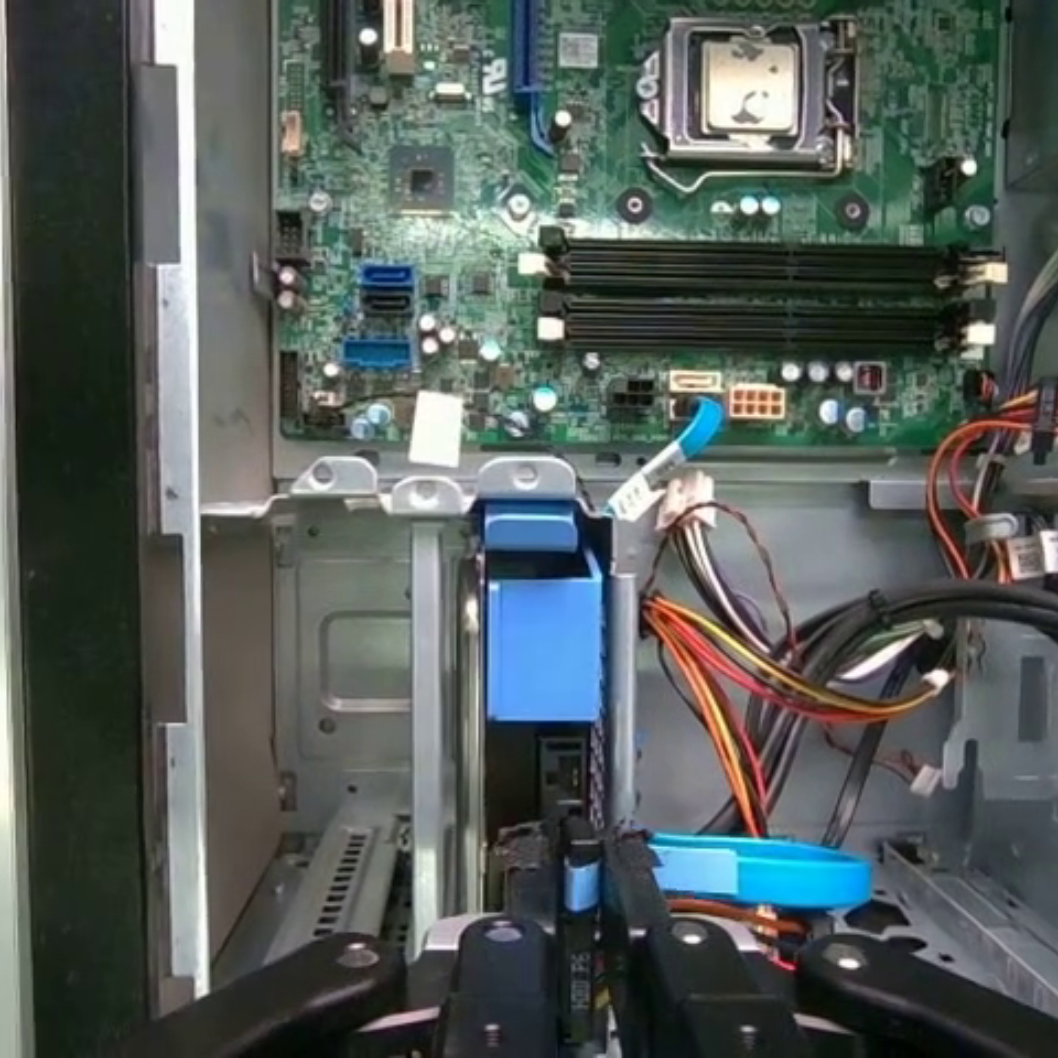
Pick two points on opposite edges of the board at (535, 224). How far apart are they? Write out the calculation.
Physical size ≈ 24.6 cm
Edge pixels: (281, 224), (990, 224)
Apparent size = 990 - 281 = 709 px
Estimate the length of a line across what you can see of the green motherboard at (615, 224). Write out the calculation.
Physical size ≈ 24.9 cm
Edge pixels: (276, 224), (992, 224)
Apparent size = 992 - 276 = 716 px
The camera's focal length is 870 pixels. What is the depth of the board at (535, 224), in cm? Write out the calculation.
Depth = focal length × physical size / apparent size = 870 × 24.6 / 709 = 30.2 cm
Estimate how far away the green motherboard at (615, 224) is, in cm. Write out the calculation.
Depth = focal length × physical size / apparent size = 870 × 24.9 / 716 = 30.3 cm
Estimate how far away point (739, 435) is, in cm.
30.7
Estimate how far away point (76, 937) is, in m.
0.144
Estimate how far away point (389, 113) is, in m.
0.296
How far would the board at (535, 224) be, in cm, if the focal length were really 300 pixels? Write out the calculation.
Depth = focal length × physical size / apparent size = 300 × 24.6 / 709 = 10.4 cm
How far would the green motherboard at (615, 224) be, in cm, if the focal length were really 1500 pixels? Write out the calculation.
Depth = focal length × physical size / apparent size = 1500 × 24.9 / 716 = 52.2 cm
